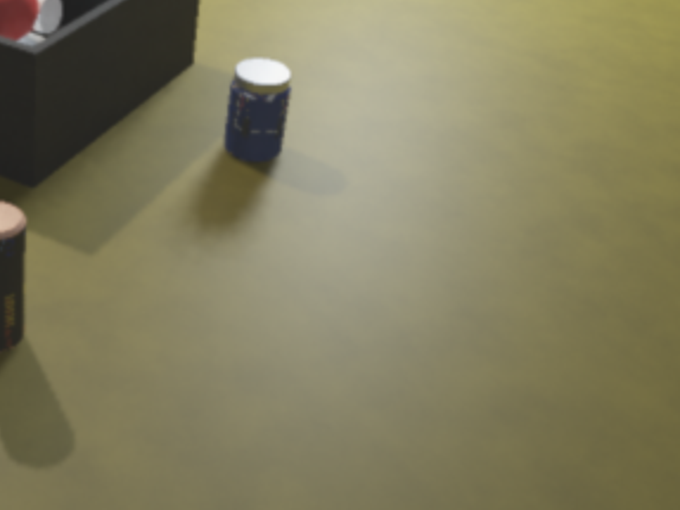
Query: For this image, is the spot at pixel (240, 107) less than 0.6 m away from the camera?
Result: nope
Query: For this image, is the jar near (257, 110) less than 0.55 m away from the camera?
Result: nope
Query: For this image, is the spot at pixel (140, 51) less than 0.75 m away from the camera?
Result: nope
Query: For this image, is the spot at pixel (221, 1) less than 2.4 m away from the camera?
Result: yep
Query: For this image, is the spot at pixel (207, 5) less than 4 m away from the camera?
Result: yep
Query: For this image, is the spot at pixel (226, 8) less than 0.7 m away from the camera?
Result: nope
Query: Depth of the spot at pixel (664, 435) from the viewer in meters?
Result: 1.02 m
